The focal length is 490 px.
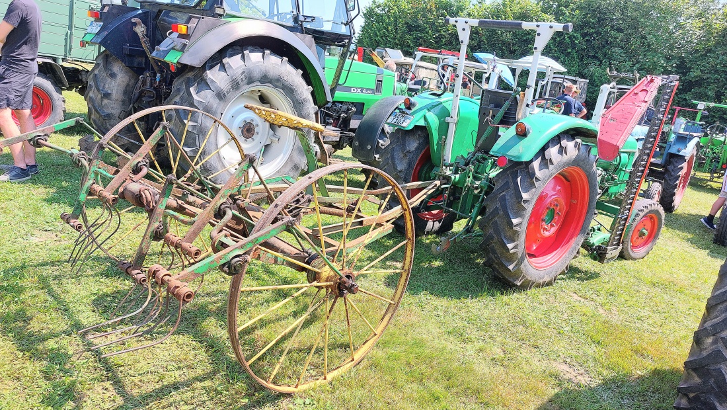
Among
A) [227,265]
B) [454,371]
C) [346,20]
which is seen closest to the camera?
[227,265]

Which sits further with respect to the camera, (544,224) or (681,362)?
(544,224)

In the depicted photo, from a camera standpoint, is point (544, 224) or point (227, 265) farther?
point (544, 224)

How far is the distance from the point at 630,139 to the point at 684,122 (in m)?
3.80

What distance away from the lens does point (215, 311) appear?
3.03 m

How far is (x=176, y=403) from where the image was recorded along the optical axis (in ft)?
7.48

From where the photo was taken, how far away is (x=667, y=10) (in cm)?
1962

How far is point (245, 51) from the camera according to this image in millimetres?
4461

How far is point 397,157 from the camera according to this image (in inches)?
171

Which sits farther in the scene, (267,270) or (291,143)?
(291,143)

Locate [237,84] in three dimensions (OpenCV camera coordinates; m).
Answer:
(-1.14, -1.09, 4.40)

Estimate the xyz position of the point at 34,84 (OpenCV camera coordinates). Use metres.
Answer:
(-4.21, -1.54, 6.25)

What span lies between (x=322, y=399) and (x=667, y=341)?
2.43 m

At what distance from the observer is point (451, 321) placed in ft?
10.7

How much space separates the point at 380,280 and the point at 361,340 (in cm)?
86

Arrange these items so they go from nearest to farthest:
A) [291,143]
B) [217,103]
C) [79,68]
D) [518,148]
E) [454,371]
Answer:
1. [454,371]
2. [518,148]
3. [217,103]
4. [291,143]
5. [79,68]

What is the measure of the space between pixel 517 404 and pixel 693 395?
0.79 m

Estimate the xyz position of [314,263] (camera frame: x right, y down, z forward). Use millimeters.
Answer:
(-238, 286, 2387)

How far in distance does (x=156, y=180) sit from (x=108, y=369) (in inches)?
117

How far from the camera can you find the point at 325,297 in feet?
8.13

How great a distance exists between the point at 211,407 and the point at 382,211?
4.32 ft

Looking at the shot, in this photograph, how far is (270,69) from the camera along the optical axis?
4594 mm

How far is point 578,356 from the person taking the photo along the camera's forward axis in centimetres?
305
